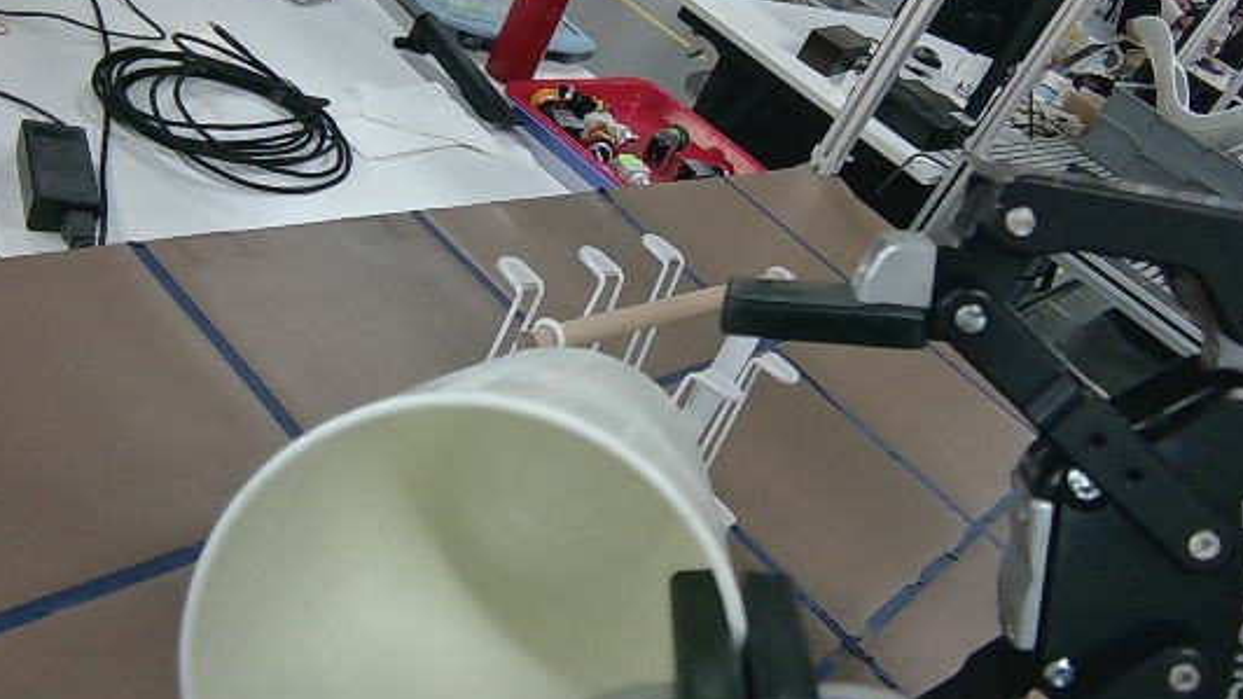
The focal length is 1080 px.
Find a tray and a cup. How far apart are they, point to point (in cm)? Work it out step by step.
Tray: at (641, 104), depth ≈ 151.8 cm
Cup: at (449, 562), depth ≈ 21.2 cm
Gap in the image plane ≈ 26.6 cm
Depth gap = 151.8 − 21.2 = 130.6 cm
Straight-line distance = √(gap in the image plane² + depth gap²) = √(26.6² + 130.6²) = 133.3 cm
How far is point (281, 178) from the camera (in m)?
0.987
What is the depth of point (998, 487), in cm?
97.4
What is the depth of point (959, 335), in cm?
18.9
